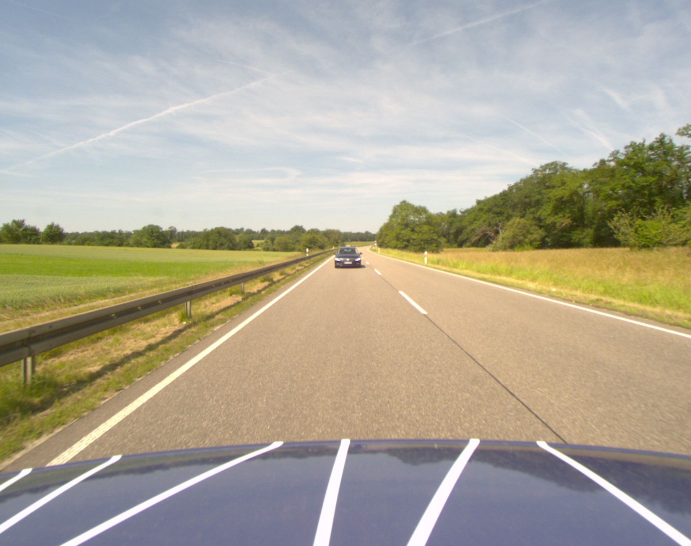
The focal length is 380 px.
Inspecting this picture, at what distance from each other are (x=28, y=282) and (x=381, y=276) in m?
27.8

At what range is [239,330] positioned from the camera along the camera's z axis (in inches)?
310

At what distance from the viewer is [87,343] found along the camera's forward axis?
15.8 ft

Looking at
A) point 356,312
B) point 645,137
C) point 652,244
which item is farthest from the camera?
point 645,137

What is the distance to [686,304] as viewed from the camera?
9168 mm

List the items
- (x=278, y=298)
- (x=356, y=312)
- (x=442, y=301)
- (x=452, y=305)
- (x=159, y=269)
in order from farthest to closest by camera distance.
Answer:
(x=159, y=269) → (x=278, y=298) → (x=442, y=301) → (x=452, y=305) → (x=356, y=312)

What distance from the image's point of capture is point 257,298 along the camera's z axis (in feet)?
39.2

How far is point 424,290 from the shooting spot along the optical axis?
1361 centimetres

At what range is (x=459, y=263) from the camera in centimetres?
2780

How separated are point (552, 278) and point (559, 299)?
4.52m

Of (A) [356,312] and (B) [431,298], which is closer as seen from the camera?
(A) [356,312]

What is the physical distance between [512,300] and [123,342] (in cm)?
995

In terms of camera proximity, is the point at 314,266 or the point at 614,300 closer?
the point at 614,300

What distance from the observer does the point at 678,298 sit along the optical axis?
934 centimetres

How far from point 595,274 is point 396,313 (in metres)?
10.4

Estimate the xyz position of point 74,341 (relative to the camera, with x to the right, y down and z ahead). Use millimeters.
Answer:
(-3261, 817, 4661)

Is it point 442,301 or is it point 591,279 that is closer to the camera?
point 442,301

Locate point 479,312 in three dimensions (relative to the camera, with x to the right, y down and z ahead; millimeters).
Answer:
(3231, 925, 9277)

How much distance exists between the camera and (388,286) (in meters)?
15.1

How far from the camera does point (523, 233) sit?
5665 cm

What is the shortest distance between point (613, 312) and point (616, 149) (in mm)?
79489

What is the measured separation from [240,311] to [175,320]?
1.50m

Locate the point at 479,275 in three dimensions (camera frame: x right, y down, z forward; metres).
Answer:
(7.02, 0.10, 19.98)
